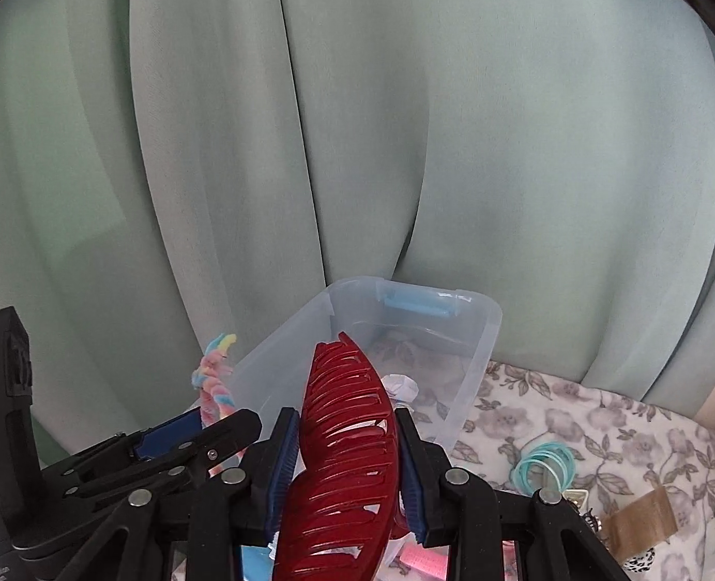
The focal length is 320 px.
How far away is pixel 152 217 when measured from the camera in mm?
274

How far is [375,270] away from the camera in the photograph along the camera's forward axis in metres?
0.41

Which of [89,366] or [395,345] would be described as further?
[395,345]

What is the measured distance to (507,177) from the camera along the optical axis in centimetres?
26.6

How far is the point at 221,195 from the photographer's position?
0.29 metres

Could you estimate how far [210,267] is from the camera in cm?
28.4

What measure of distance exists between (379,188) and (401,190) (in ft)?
0.09

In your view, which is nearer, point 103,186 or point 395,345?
point 103,186

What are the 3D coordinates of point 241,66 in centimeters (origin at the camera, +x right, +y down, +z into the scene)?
(-10.9, -22.8, 24.2)

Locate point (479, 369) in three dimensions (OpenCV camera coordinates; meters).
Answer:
(0.098, 0.060, 0.234)

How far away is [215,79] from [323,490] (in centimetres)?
33.4

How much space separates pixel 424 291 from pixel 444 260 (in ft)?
0.16

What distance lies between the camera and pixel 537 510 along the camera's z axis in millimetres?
55

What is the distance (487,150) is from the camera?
0.851ft

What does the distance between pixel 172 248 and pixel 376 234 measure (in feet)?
0.76

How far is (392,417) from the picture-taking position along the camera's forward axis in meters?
0.10

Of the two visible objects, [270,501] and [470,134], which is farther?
[470,134]

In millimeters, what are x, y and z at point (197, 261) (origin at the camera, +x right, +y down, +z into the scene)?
(-149, -31, 271)

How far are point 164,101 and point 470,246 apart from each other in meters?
0.34

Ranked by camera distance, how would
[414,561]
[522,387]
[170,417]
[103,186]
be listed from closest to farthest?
1. [414,561]
2. [103,186]
3. [170,417]
4. [522,387]

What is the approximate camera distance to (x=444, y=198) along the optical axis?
0.32 meters

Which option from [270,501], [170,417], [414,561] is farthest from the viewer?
[170,417]

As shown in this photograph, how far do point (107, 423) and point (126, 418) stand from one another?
2.9 centimetres
